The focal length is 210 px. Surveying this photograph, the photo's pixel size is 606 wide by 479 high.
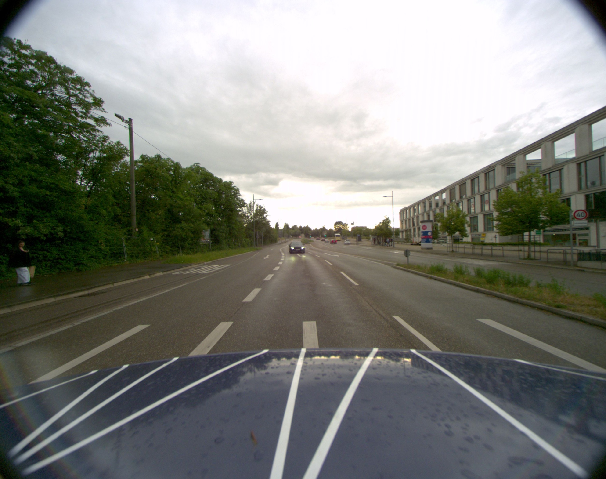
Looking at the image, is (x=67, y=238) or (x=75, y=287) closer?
(x=75, y=287)

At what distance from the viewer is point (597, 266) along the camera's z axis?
11.0 metres

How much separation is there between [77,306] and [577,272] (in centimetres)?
2172

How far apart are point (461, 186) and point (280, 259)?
168ft

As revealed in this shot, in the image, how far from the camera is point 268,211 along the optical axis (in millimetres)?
64748

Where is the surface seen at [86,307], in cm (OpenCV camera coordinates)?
(-631, 190, 617)

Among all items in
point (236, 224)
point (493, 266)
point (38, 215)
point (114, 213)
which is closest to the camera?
point (38, 215)

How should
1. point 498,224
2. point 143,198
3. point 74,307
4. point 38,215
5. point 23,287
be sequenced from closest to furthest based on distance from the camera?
point 74,307 < point 23,287 < point 38,215 < point 498,224 < point 143,198

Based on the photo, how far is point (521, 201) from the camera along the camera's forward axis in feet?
56.1

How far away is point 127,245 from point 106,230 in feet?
8.55

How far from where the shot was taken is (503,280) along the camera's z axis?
6.50 meters

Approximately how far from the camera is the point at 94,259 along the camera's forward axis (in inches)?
526

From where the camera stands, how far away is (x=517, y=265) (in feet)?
45.1

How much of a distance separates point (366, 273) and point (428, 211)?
67.9 m

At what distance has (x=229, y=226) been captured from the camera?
36506 millimetres

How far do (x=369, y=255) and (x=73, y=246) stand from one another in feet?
73.3

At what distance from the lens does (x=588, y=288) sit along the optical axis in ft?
25.0

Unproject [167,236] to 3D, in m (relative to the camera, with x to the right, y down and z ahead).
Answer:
(-14.93, -0.56, 23.22)

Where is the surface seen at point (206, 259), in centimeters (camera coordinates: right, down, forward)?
(-812, 149, 1774)

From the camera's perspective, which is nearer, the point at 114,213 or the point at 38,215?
the point at 38,215

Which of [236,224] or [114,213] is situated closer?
[114,213]

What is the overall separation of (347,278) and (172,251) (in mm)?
19741

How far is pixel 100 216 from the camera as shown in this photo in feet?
49.7
